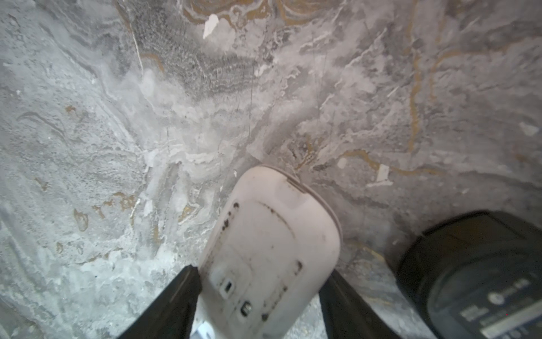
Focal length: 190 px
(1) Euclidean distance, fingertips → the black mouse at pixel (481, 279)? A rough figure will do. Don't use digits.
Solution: eight centimetres
